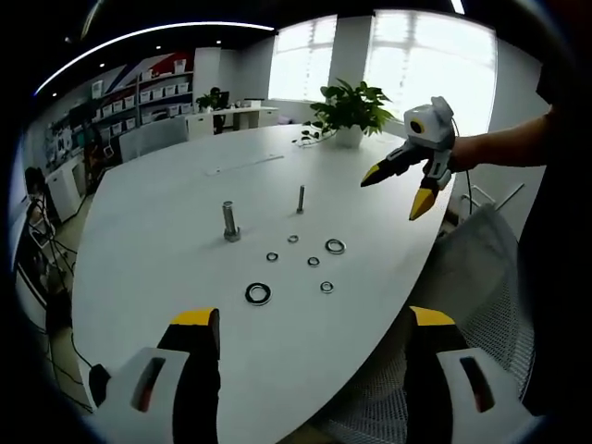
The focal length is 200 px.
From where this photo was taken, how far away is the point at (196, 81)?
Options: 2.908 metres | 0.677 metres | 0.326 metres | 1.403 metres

2.908 metres

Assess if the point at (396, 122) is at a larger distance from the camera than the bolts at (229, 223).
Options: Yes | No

Yes

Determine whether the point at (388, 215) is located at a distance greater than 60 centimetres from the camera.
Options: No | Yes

No

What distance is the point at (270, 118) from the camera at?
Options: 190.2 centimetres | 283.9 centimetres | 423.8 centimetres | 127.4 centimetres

283.9 centimetres

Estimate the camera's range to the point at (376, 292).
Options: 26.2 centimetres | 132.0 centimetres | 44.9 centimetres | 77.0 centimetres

26.2 centimetres

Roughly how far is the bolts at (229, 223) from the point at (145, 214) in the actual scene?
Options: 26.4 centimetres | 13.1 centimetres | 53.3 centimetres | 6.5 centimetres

26.4 centimetres

